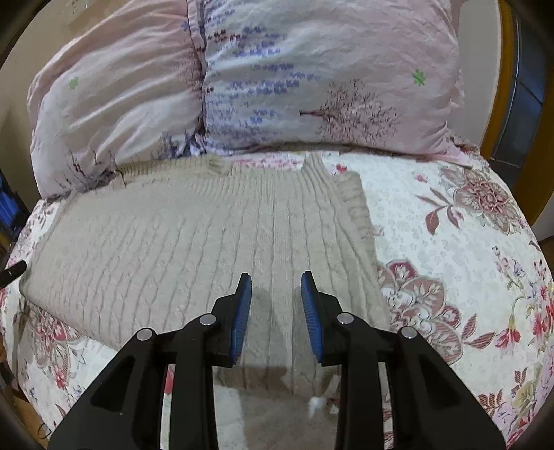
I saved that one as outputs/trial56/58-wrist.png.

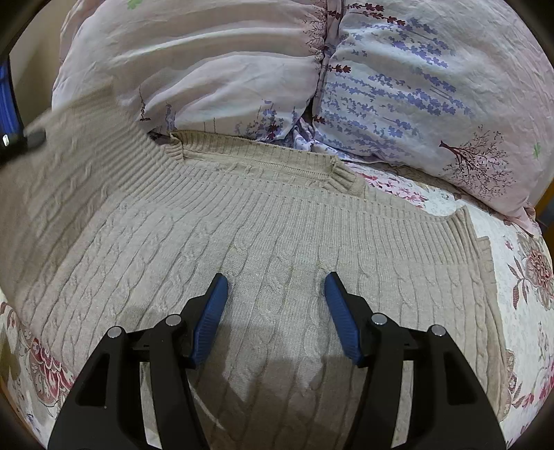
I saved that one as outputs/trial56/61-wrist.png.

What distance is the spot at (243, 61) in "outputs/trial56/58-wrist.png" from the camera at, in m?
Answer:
0.213 m
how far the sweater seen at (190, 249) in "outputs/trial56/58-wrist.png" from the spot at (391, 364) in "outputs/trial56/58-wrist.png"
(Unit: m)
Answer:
0.160 m
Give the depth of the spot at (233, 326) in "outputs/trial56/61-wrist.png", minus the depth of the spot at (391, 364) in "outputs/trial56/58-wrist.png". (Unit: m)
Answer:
0.035 m
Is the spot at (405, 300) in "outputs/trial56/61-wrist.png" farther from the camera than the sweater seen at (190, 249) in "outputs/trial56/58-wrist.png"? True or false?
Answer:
False
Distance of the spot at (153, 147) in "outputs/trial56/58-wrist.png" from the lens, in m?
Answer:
0.258 m
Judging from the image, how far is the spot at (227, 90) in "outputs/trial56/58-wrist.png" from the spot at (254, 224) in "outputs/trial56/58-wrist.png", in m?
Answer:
0.199 m
